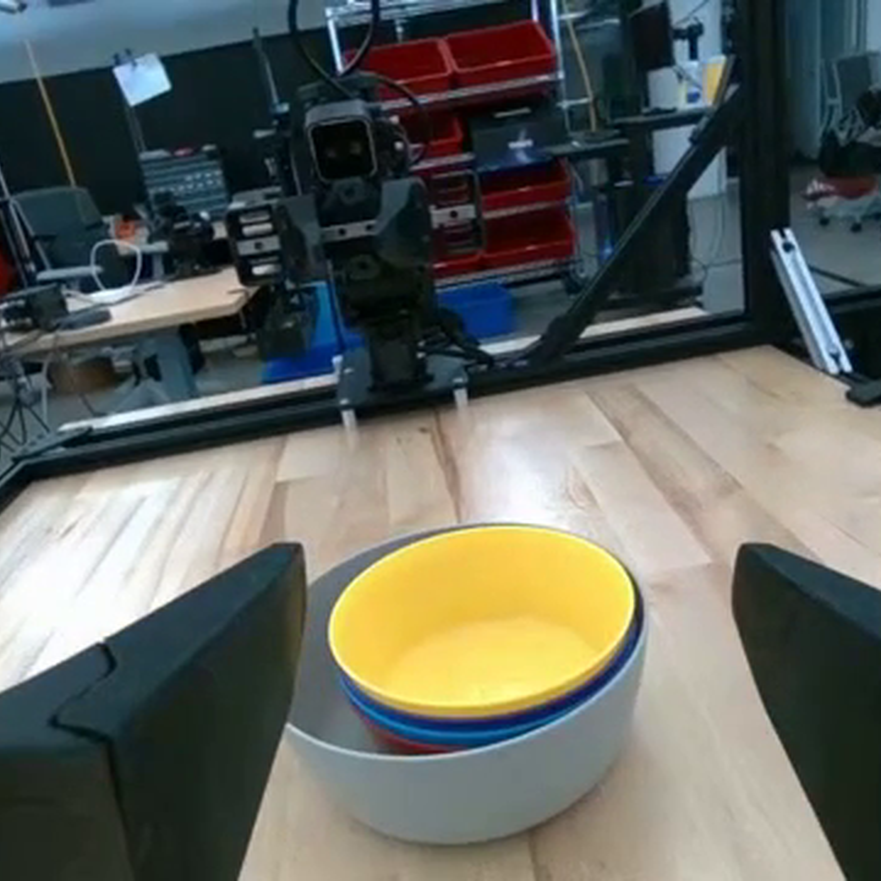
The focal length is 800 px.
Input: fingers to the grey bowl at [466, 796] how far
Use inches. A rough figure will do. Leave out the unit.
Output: 8
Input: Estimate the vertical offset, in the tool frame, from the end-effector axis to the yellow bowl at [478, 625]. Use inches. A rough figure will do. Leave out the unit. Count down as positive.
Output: 6
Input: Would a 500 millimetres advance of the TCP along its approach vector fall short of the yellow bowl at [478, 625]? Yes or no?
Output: no
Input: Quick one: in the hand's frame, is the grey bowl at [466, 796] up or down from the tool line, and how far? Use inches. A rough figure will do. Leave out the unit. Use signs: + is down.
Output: 6
